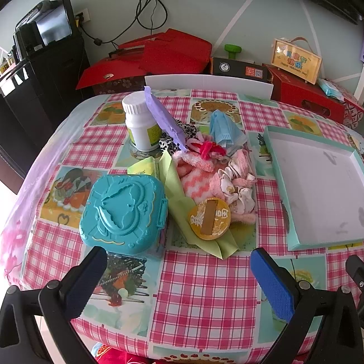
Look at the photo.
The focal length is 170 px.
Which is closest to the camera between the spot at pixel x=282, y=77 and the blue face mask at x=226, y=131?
the blue face mask at x=226, y=131
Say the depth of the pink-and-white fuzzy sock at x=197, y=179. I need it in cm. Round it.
about 23 cm
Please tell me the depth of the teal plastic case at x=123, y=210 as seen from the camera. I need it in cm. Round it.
about 15 cm
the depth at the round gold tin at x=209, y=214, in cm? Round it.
about 20 cm
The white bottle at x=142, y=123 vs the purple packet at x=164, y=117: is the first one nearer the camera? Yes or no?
no
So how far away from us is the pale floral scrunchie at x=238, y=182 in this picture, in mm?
about 221 mm
